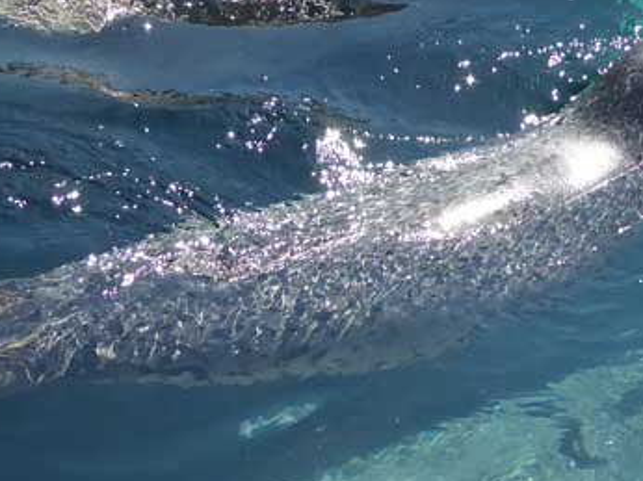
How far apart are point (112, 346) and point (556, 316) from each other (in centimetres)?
167

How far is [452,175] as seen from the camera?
5.13m

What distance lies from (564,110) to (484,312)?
1253 millimetres

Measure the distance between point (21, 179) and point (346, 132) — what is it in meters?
1.35

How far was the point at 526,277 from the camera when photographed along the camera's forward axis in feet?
16.0

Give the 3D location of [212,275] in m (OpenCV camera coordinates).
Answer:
(-0.37, 0.12, 4.57)

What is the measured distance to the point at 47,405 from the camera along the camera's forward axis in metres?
4.37

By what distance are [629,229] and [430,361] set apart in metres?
1.09

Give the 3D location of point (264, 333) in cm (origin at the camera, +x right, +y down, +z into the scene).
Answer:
(-19, 31, 449)

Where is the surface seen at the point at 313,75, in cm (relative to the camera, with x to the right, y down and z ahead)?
(-4, -71, 568)

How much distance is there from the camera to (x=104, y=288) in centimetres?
449

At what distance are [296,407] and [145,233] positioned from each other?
88 centimetres

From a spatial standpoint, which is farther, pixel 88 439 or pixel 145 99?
pixel 145 99

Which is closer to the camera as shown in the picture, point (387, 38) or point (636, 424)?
point (636, 424)

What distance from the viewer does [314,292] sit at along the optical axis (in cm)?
458

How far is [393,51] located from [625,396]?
1.88m

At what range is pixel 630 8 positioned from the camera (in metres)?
6.41

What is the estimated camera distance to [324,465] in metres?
4.53

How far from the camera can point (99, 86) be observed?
17.6ft

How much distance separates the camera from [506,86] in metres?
5.85
